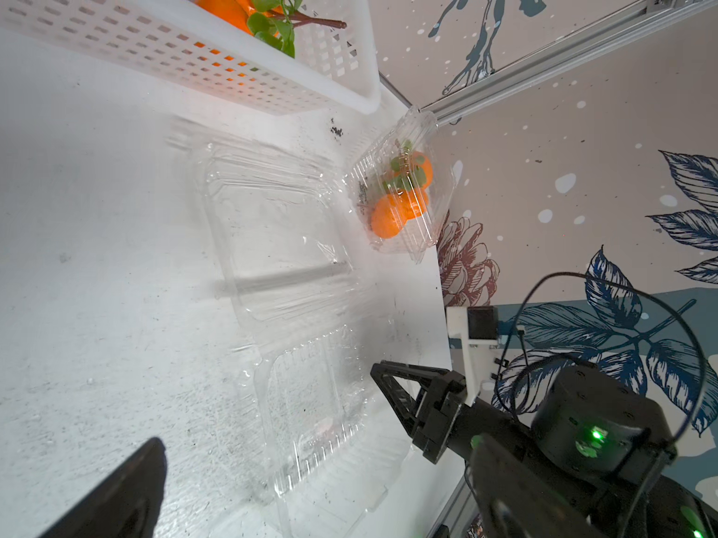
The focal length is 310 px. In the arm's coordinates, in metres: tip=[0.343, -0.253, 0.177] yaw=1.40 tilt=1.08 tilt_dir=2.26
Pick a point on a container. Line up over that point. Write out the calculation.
Container: at (162, 37)
Going straight down, the gripper lands at: (114, 406)
Offset right in the image ~ -0.028 m (as if seen from straight overhead; perspective puts the point's pixel right of the landing spot)
Offset up in the image ~ 0.192 m
Image right, in the arm's axes = (cos(yaw), sin(yaw)) = (cos(1.40), sin(1.40)) = (0.170, 0.985)
Image up, in the arm's axes = (-sin(yaw), cos(yaw)) = (-0.985, 0.170)
Move = offset right * image right + offset up * image up = -0.028 * (0.170, 0.985) + 0.192 * (-0.985, 0.170) = (-0.194, 0.005) m
Target = tip + move = (0.343, -0.253) + (-0.194, 0.005) = (0.149, -0.248) m
Distance to move = sqrt((-0.194)**2 + 0.005**2) = 0.194 m
Lined up to begin with (within 0.02 m)? 0.194 >= 0.02, so no
